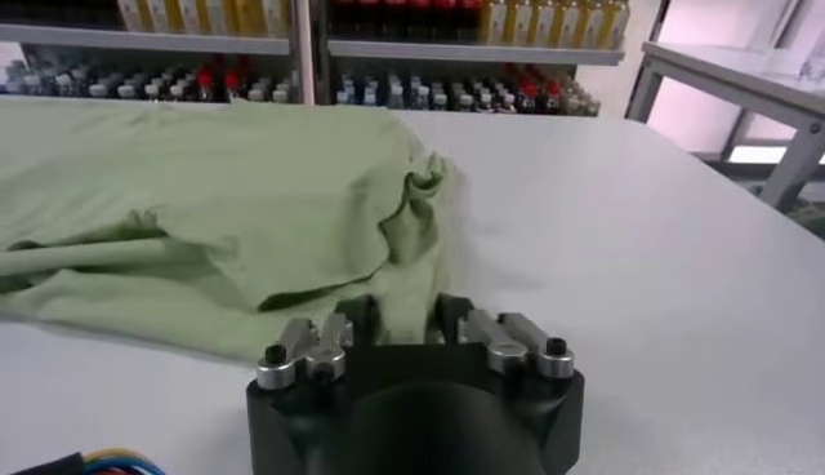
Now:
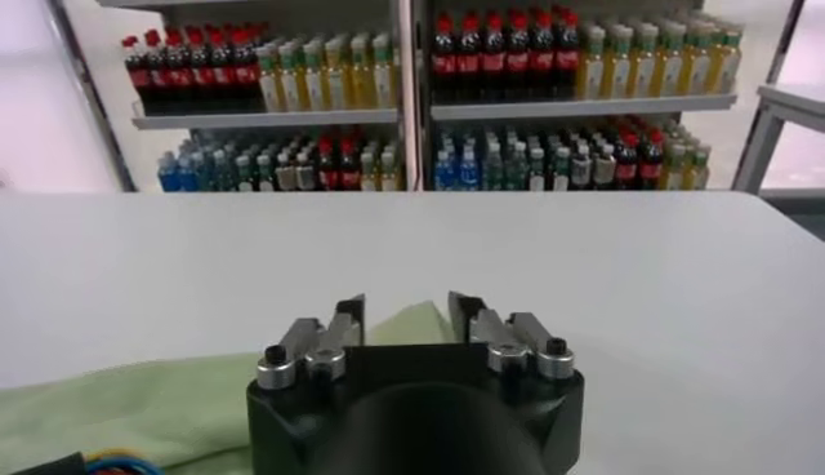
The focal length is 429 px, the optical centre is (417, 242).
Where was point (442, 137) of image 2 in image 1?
[342, 78]
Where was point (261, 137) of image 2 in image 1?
[123, 66]
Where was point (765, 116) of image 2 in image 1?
[646, 73]
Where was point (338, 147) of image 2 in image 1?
[221, 82]
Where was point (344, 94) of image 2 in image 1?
[226, 17]
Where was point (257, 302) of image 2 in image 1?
[65, 216]
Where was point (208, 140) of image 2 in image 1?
[48, 62]
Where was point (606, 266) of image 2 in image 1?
[505, 180]
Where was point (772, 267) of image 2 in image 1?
[662, 183]
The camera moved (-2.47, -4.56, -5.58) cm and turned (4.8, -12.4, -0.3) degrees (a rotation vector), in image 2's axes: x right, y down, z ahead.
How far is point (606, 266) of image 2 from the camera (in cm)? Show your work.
Match in image 1: (505, 180)
Lens distortion: small
Corrected for the turn = (505, 180) rotated by (-4.8, 12.4, 0.3) degrees = (607, 214)
Shift in y = 214 - 266 = -52 px
Pixels from centre = 214 - 242 = -28 px
Depth = (focal length * move down - pixels from centre * move ahead) / shift = (429 * (-4.56) - (-28) * (-5.58)) / (-52) = (-1956.24 - 156.24) / (-52) = -2112.48 / (-52) = 40.6 cm
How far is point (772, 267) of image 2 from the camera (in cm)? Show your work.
Match in image 1: (662, 183)
Lens distortion: small
Corrected for the turn = (662, 183) rotated by (-4.8, 12.4, 0.3) degrees = (802, 214)
Shift in y = 214 - 267 = -53 px
Pixels from centre = 214 - 242 = -28 px
Depth = (focal length * move down - pixels from centre * move ahead) / shift = (429 * (-4.56) - (-28) * (-5.58)) / (-53) = (-1956.24 - 156.24) / (-53) = -2112.48 / (-53) = 39.9 cm
